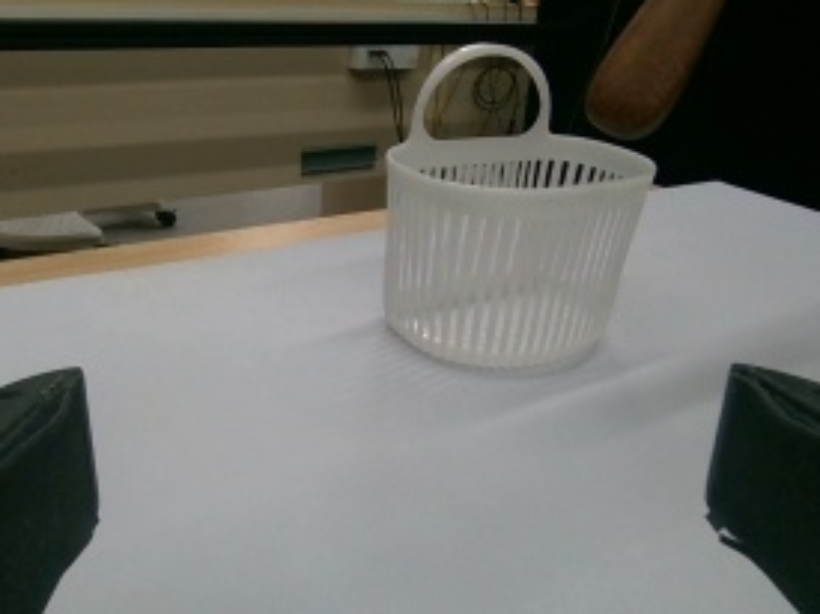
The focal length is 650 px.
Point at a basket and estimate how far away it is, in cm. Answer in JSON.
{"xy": [517, 207], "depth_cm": 27.0}
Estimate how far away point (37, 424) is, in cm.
7.6
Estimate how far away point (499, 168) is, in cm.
35.8
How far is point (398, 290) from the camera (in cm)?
32.7
